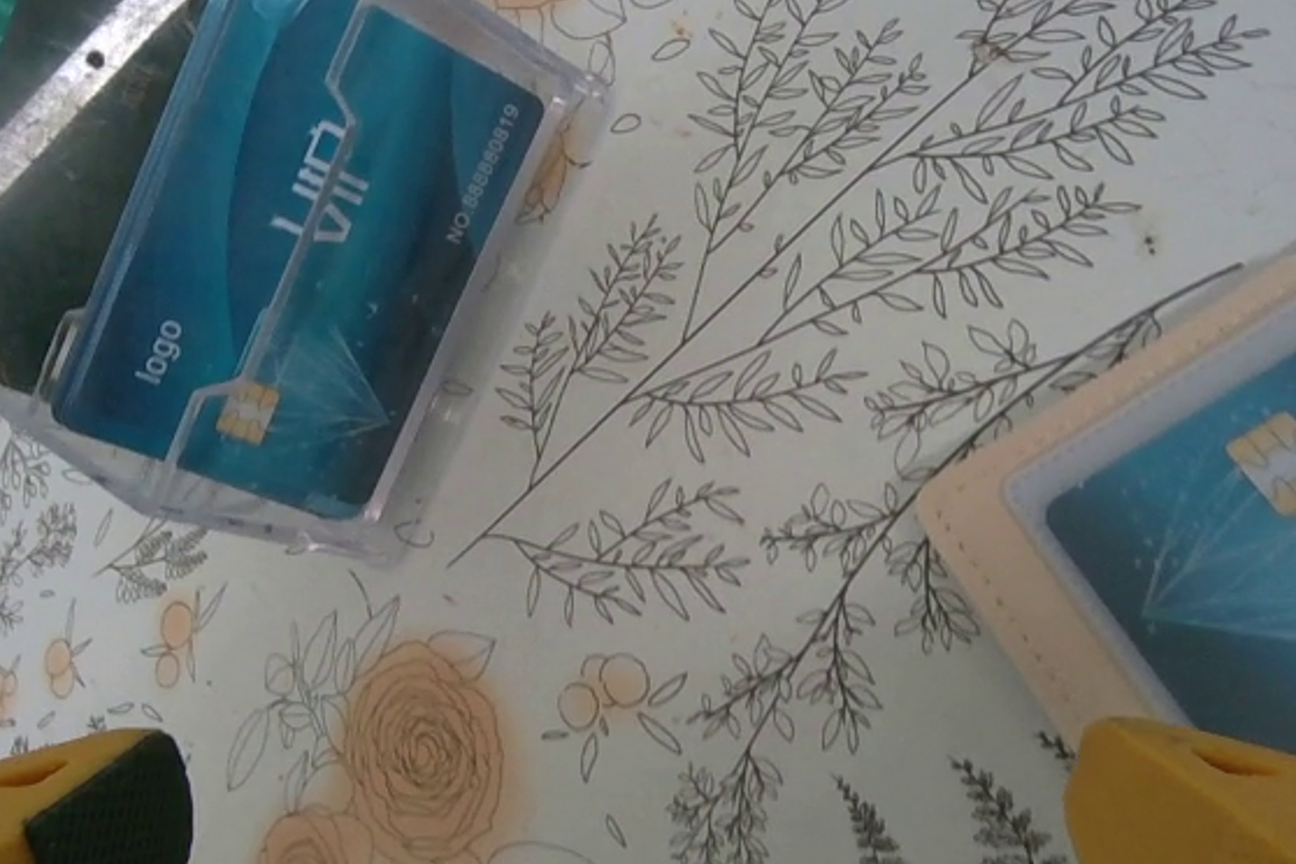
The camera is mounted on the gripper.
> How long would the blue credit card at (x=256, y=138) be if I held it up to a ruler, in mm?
Best guess, 88 mm.
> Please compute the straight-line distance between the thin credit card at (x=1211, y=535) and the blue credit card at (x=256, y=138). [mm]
157 mm or so.
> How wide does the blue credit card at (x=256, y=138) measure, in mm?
Approximately 58 mm.
